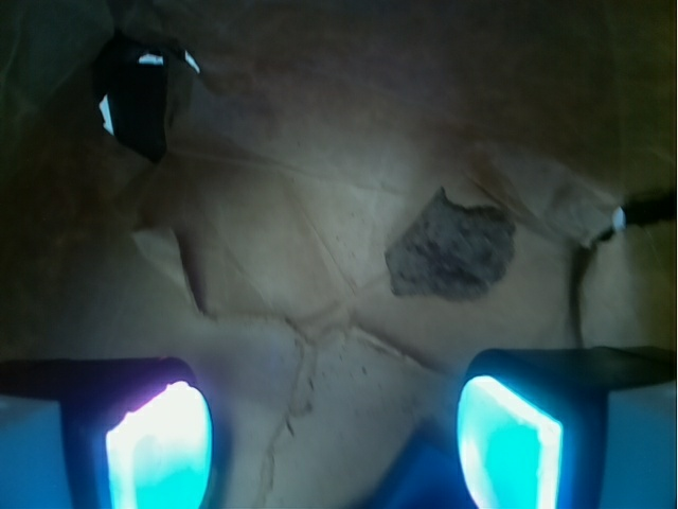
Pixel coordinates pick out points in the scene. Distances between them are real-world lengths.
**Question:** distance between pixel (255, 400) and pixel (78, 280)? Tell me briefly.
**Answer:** That's roughly 0.072 m.

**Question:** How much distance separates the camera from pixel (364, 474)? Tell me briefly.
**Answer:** Around 0.115 m.

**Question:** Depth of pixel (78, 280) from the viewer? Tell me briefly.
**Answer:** About 0.112 m.

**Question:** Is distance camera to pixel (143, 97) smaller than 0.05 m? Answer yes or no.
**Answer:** no

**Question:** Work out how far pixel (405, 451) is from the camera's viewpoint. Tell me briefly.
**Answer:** It's 0.115 m away.

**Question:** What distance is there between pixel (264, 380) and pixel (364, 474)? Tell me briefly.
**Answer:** Looks like 0.047 m.

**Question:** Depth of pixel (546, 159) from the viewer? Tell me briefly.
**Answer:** It's roughly 0.110 m from the lens.

